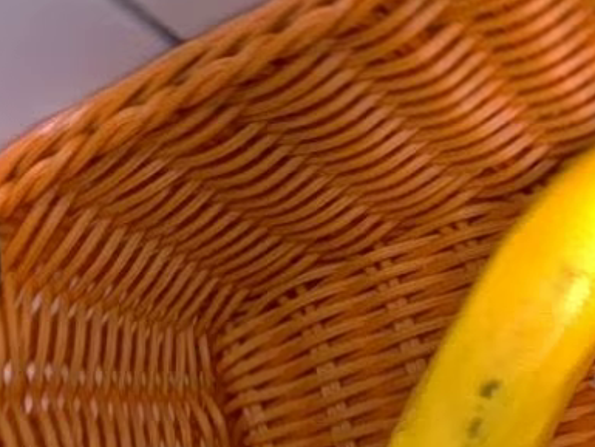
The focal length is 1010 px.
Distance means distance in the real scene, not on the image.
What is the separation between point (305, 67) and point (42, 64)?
60 millimetres

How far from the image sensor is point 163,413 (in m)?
0.27

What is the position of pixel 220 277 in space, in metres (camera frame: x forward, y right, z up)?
(0.286, -0.023, -0.016)

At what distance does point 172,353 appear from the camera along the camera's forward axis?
0.28m

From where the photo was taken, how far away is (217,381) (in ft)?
0.96

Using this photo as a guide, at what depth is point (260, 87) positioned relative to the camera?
0.751 ft

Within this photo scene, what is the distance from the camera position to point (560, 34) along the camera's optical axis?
9.15 inches

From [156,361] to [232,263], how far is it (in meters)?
0.04

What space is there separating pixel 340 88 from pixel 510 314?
65mm

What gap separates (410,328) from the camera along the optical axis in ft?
0.91

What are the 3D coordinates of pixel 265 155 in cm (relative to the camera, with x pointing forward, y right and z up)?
(24.9, -0.9, 1.6)

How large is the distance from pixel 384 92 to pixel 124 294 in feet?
0.29

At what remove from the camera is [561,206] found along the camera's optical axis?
0.24m

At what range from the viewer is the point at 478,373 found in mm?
233

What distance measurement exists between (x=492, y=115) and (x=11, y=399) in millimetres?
135

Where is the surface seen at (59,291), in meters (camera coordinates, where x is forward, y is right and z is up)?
(0.252, -0.061, -0.017)

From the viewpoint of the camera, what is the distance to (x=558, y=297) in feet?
0.76

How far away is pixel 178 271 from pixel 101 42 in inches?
2.90
